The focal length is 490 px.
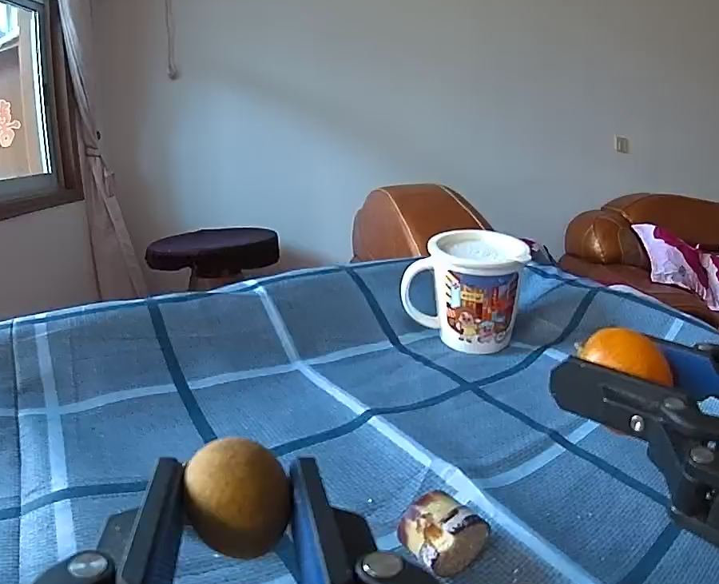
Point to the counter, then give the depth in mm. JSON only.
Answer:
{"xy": [90, 394], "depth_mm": 324}

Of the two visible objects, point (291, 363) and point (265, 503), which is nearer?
point (265, 503)

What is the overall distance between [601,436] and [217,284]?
1.951 metres

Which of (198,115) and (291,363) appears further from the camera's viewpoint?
(198,115)

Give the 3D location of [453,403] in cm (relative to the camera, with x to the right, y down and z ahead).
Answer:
(7.4, 8.2, 36.2)

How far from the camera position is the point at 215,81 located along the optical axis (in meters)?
2.297

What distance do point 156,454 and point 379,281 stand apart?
299 millimetres

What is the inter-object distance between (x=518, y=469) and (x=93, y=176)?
236.4 centimetres

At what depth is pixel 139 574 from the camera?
0.065 m

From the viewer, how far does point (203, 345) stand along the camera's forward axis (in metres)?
0.398

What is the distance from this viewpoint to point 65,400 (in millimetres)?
312

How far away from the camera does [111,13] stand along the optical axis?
2.113m

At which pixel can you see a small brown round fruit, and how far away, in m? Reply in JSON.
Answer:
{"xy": [238, 498], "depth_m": 0.095}

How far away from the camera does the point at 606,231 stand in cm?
230.9

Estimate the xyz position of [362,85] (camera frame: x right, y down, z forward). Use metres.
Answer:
(0.061, -1.053, 2.364)

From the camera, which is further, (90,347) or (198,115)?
(198,115)

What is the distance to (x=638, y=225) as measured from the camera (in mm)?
2252

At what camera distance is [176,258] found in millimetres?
1962

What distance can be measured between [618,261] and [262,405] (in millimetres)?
2398
